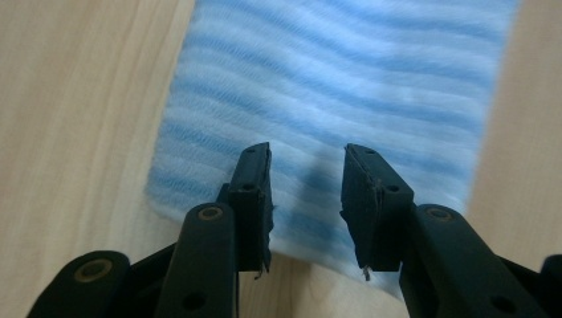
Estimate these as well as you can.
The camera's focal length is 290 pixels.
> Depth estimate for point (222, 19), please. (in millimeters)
140
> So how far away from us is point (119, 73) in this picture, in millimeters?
151
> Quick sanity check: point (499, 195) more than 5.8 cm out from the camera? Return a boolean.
true
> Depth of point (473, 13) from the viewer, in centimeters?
14.5
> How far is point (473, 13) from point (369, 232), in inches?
5.4
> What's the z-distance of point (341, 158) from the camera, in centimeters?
12.7
